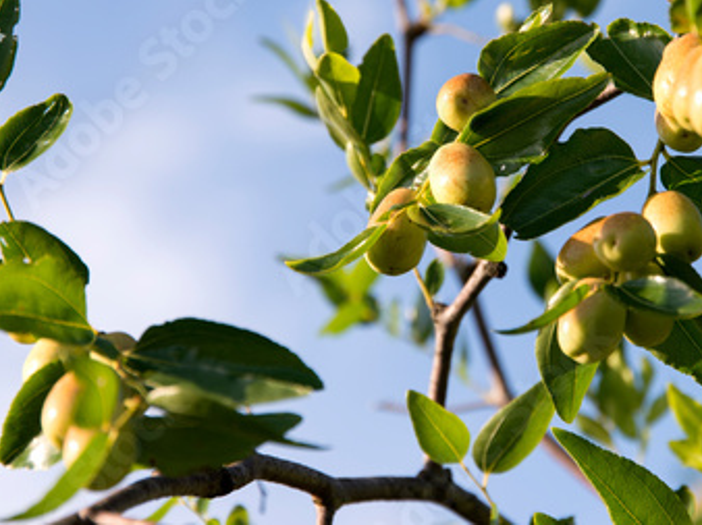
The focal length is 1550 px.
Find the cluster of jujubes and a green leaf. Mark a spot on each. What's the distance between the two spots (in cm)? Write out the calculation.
Cluster of jujubes: pixel (443, 181), depth ~ 45.8 cm
Green leaf: pixel (219, 362), depth ~ 42.2 cm
Difference across the image ~ 7.9 cm
Depth difference = 45.8 - 42.2 = 3.6 cm
Distance = sqrt(difference across the image**2 + depth difference**2) = sqrt(7.9**2 + 3.6**2) = 8.7 cm
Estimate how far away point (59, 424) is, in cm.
41.5
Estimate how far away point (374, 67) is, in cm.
54.3
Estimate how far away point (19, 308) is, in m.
0.425
